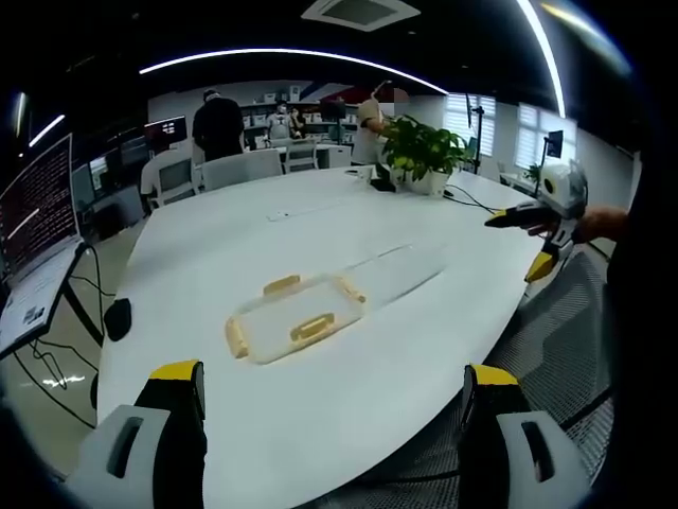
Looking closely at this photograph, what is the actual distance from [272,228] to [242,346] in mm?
366

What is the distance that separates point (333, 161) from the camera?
3.139m

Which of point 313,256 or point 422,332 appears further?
point 313,256

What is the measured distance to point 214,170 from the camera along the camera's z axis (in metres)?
0.965

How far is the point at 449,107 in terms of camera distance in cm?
426.3

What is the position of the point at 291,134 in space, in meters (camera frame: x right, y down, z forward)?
(-0.970, -2.796, 4.290)

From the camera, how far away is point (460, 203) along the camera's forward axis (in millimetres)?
800

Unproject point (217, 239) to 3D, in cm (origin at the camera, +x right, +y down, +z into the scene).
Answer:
(-30.1, -5.8, 51.4)

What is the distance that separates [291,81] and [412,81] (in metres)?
3.152

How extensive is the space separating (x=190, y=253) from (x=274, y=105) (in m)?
5.665

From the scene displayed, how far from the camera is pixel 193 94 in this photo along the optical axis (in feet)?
10.529

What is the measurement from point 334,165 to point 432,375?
3343mm

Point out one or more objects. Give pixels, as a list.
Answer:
- container [288, 323]

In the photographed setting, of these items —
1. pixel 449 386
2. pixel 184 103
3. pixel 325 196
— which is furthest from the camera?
pixel 184 103

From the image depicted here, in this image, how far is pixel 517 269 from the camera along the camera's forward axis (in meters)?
0.409

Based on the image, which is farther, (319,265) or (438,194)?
(438,194)

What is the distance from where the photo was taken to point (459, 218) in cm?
64.8

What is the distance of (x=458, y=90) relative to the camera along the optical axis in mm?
3848
